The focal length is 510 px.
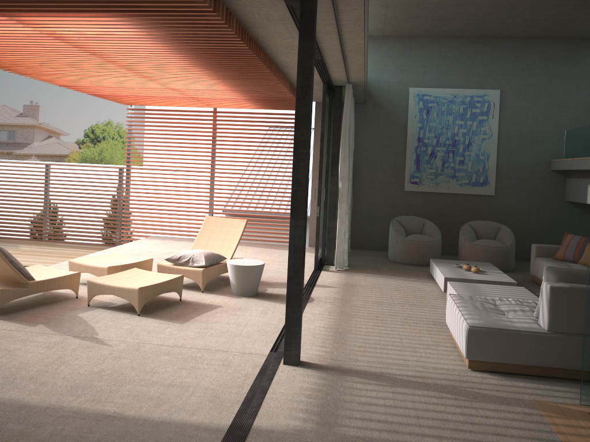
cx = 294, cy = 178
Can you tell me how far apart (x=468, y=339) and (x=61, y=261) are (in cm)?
764

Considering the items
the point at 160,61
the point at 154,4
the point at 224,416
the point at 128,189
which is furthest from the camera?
the point at 128,189

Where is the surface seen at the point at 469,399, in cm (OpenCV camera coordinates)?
(121, 154, 354)

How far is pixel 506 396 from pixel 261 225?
411 inches

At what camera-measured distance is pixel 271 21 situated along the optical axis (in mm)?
4858

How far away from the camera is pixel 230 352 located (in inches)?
168

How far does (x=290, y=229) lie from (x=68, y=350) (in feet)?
6.80

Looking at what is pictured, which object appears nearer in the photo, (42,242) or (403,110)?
(403,110)

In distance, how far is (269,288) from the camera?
663 centimetres

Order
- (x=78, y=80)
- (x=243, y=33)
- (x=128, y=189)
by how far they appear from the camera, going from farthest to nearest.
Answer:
(x=128, y=189), (x=78, y=80), (x=243, y=33)

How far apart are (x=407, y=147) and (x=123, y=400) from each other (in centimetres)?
785

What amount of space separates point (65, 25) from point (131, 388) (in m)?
3.26

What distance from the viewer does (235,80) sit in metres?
7.23

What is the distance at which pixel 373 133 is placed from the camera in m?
10.2

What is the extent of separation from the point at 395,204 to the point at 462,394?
6689 mm

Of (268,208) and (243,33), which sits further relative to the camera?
(268,208)

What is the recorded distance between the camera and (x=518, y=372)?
4.02 m

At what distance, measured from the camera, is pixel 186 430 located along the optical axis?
9.81 feet

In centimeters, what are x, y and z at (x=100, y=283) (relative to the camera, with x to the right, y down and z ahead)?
(-204, 110, 533)

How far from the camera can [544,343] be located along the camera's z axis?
3945 millimetres

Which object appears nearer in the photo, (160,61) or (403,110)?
(160,61)

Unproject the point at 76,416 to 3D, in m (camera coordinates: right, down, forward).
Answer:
(-1.32, 1.45, 3.09)

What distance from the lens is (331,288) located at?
6.74 m
